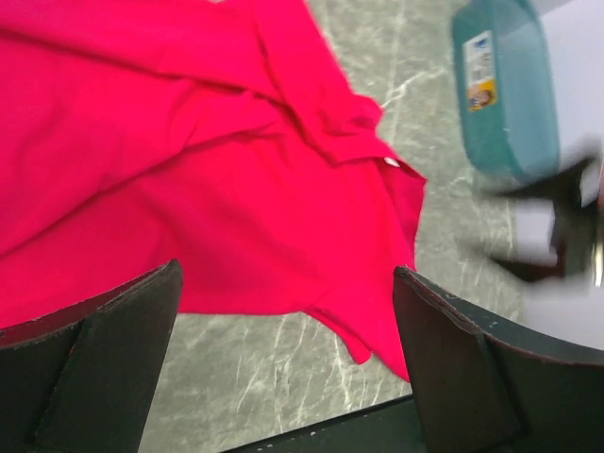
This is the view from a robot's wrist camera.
From the viewpoint of this shot, is point (50, 40) under 20 centimeters away? (Y/N)
N.
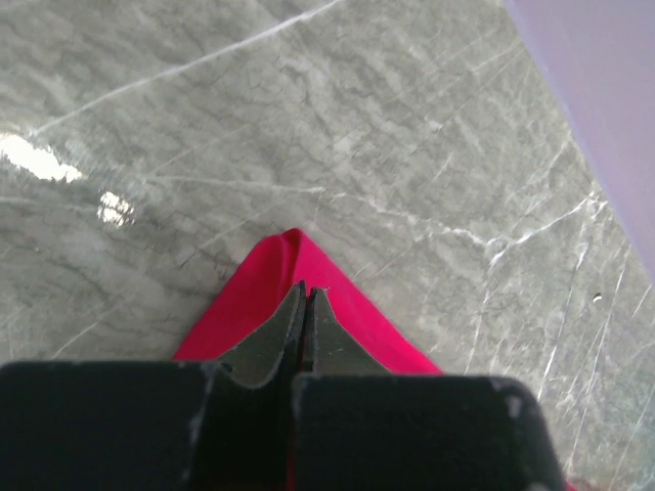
From the viewpoint of this shot, is point (251, 215) under 10 centimeters away? (Y/N)
N.
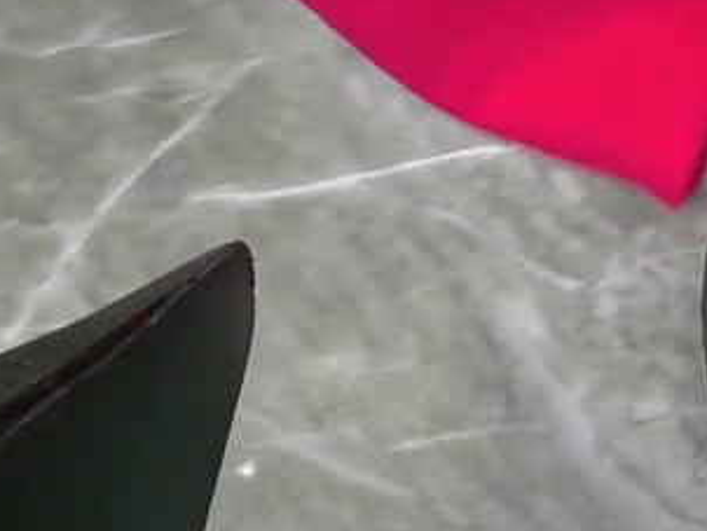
From the viewpoint of this shot, is point (483, 232) under 10 centimeters away? (Y/N)
N.
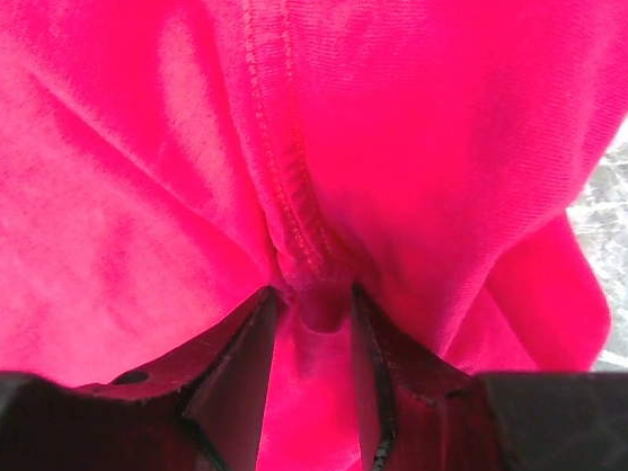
From the viewpoint of this shot, is point (83, 326) under 40 centimeters away? (Y/N)
Y.
